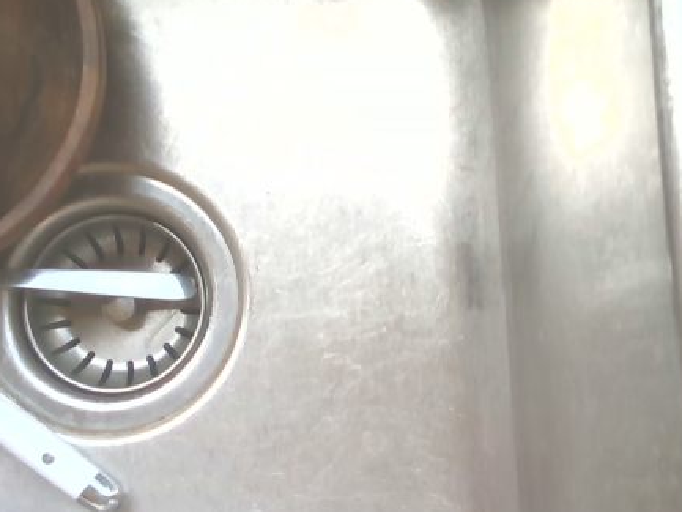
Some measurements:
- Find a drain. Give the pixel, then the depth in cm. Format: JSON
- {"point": [111, 298], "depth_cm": 39.1}
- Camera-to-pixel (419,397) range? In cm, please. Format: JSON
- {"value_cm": 38.5}
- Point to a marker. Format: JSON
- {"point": null}
